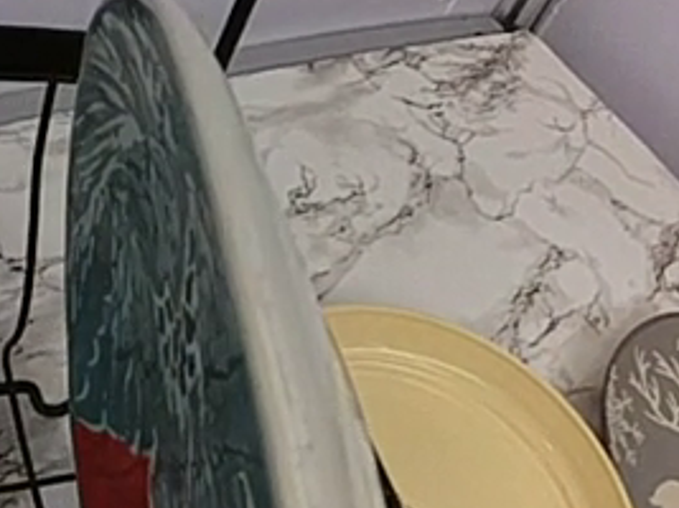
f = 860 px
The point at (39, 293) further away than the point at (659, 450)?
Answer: No.
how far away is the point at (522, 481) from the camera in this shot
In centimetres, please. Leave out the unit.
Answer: 35.5
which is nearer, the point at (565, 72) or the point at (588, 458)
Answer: point at (588, 458)
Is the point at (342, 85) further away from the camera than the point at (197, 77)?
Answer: Yes.
